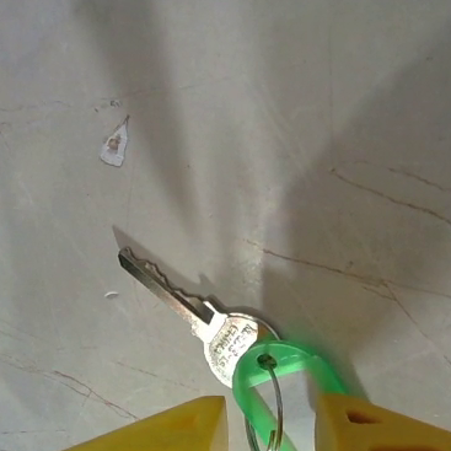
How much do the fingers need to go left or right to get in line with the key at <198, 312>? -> Estimate: 0.6 inches to the left.
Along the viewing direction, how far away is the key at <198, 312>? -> Roughly 4.0 inches.
